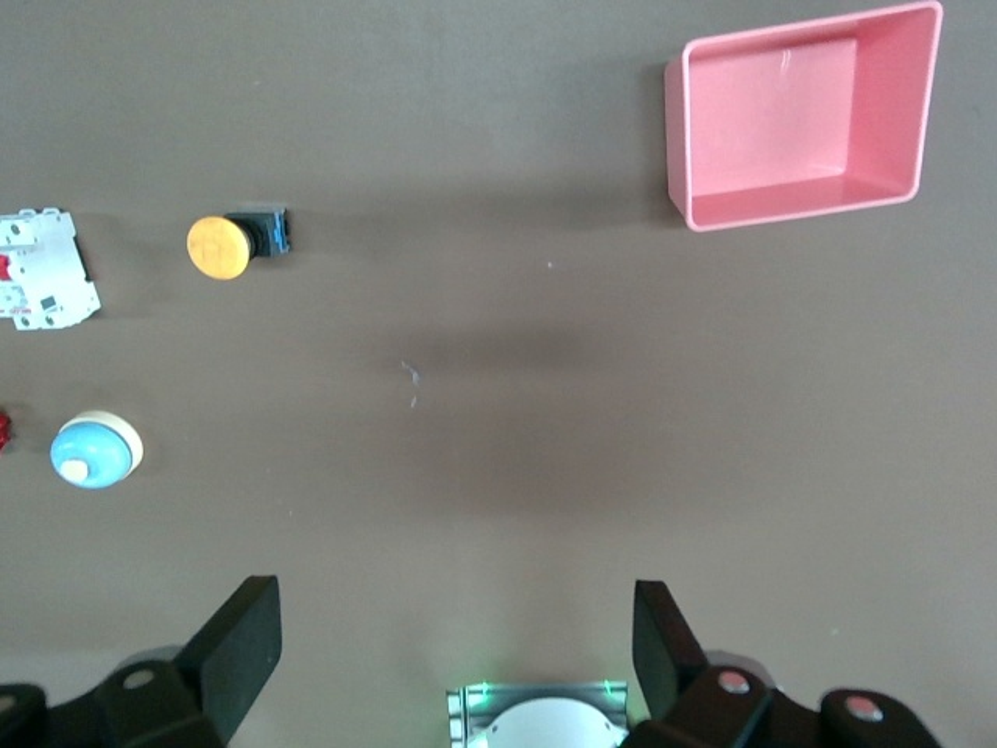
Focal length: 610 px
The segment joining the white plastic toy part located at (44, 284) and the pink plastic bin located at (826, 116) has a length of 0.555 meters.
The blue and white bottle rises 0.039 meters from the table.
